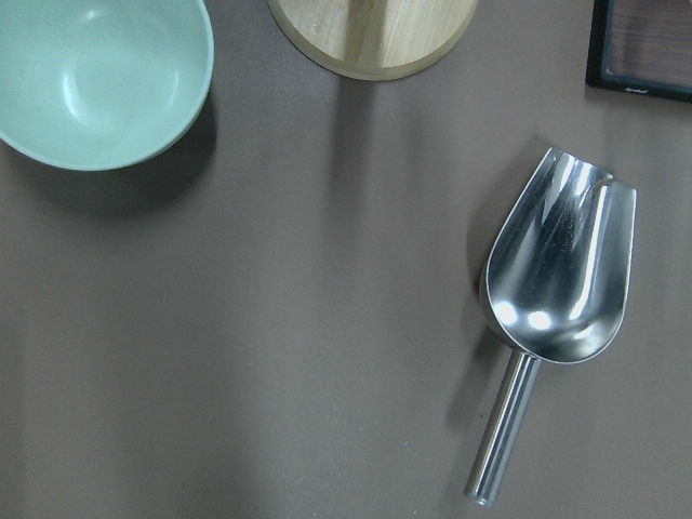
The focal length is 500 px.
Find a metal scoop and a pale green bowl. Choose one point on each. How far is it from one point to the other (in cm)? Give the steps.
Metal scoop: pixel (556, 273), depth ≈ 33.6 cm
Pale green bowl: pixel (106, 78), depth ≈ 32.0 cm
Offset across the image ≈ 32.0 cm
Depth offset = 33.6 − 32.0 = 1.6 cm
Distance = √(offset across the image² + depth offset²) = √(32.0² + 1.6²) = 32.0 cm
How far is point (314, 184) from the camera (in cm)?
34.0
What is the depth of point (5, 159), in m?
0.319
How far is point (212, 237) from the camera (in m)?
0.334
